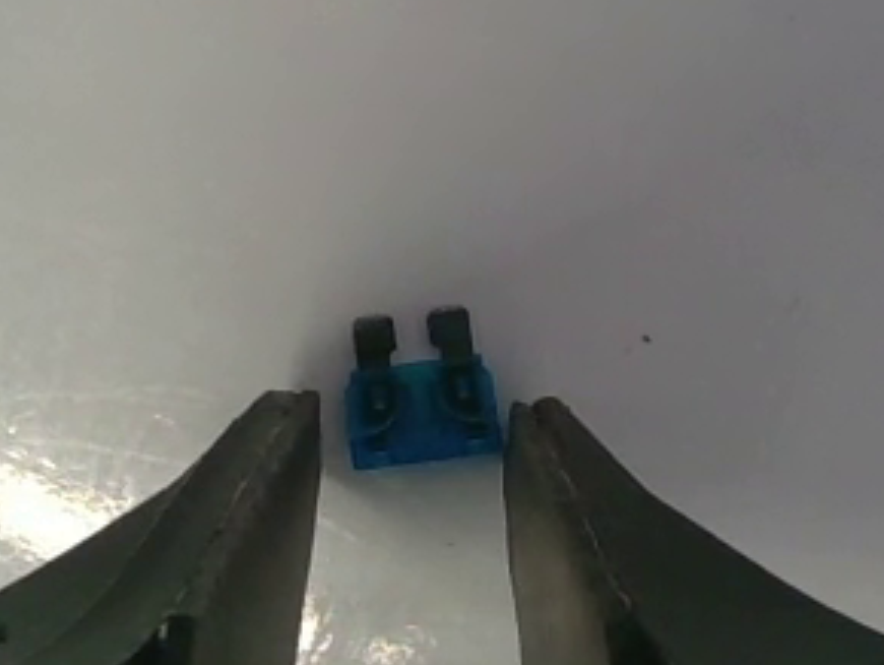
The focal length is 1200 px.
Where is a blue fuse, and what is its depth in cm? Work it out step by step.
Position in the image: (413, 413)
Edges: (346, 397), (491, 378)
Size in the image = sqrt((491 - 346)^2 + (397 - 378)^2) = 146 px
True size: about 1.8 cm
Depth = focal length * true size / size in the image = 1200 * 1.8 / 146 = 14.8 cm
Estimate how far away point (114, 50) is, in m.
0.14
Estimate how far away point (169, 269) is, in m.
0.14
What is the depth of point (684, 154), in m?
0.14
